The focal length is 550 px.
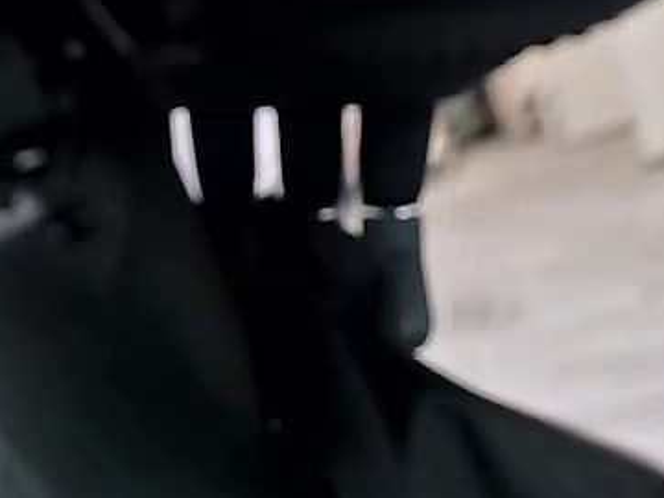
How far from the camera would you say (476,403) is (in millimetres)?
90

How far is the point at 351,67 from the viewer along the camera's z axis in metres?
0.072

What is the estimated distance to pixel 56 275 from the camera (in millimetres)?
60

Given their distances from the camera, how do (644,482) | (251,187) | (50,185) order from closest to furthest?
(50,185) < (644,482) < (251,187)

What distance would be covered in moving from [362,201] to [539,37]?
0.210 ft

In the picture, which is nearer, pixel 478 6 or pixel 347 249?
pixel 478 6

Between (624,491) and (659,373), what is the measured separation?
141.8cm

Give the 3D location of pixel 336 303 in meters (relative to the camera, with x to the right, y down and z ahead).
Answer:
(0.001, 0.011, 0.116)

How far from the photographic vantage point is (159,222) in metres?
0.068

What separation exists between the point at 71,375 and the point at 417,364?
5.6 cm

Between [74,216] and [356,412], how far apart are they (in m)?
0.052

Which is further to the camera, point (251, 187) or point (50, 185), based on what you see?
point (251, 187)

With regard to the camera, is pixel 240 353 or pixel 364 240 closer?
pixel 240 353

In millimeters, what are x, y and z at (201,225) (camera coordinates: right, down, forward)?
(-18, -3, 77)

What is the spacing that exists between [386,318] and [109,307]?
6.7cm

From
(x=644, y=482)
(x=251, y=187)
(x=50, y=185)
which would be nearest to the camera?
(x=50, y=185)

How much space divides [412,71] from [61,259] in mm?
49

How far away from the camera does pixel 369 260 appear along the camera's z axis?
0.413 feet

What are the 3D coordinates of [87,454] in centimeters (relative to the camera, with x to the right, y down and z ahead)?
(-3.2, 2.7, 7.2)

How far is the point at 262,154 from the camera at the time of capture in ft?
0.404

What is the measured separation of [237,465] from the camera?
8.1 centimetres

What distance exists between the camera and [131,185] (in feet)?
0.214

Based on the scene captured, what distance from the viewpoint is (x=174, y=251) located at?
0.232 ft
